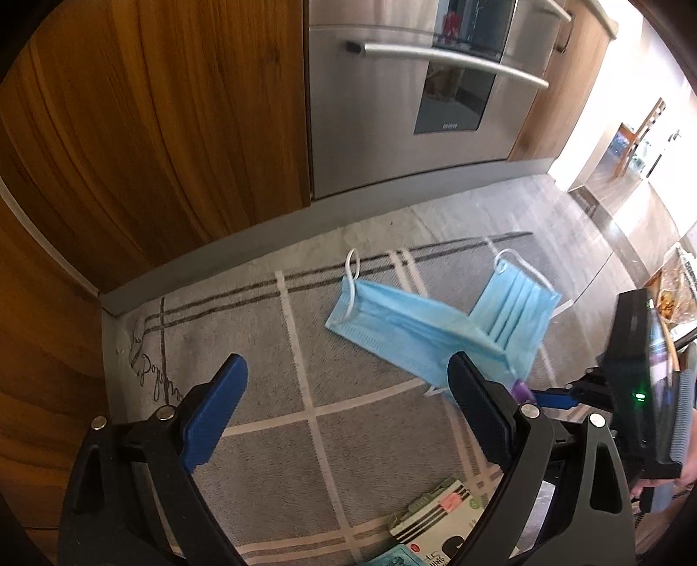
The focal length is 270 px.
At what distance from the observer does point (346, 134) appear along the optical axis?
0.37 meters

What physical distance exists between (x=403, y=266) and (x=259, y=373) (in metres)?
0.17

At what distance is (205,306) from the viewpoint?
9.27 inches

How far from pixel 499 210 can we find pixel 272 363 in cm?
72.0

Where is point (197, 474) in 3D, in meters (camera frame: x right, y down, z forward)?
(-0.123, 0.158, 0.157)

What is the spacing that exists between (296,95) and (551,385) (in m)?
0.46

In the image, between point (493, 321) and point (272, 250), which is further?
point (272, 250)

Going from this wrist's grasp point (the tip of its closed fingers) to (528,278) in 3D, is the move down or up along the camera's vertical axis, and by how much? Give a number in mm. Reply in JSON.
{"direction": "up", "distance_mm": 43}

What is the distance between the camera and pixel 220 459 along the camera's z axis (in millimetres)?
169

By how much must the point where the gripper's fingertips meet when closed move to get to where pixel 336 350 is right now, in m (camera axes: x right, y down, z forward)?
(-0.007, 0.020, 0.094)

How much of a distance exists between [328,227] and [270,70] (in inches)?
14.20

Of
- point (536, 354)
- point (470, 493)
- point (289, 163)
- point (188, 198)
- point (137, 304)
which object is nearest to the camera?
point (470, 493)

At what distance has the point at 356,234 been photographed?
57.7 cm

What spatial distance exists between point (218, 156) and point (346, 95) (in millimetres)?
198

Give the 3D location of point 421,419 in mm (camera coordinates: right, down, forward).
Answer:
(65, 112, 198)

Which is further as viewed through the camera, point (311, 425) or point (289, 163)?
point (289, 163)

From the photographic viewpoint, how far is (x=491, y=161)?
0.59 metres

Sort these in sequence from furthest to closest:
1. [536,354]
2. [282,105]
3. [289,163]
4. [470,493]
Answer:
[289,163], [282,105], [536,354], [470,493]

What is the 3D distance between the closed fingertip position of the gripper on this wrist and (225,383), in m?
0.06

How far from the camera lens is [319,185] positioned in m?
0.45

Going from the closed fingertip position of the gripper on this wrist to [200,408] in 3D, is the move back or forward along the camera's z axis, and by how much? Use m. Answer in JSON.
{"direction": "back", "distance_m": 0.058}

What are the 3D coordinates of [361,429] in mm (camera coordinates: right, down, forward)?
(14, 116, 193)

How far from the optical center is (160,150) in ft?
0.81

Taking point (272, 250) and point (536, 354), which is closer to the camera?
point (536, 354)

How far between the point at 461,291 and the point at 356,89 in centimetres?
30.6

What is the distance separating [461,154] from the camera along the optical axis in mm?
527

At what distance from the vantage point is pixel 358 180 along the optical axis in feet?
1.57
